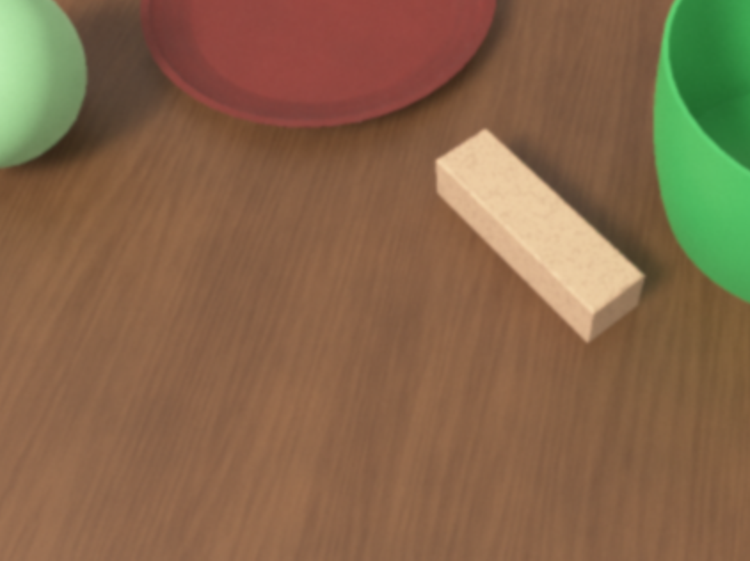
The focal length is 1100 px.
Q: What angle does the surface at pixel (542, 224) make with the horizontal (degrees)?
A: 0°
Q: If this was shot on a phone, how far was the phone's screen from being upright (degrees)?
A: 58°
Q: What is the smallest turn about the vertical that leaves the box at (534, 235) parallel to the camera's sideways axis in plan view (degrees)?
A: 53°
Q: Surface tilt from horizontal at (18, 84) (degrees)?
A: 63°
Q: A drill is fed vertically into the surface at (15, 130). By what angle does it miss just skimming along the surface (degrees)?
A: 2°
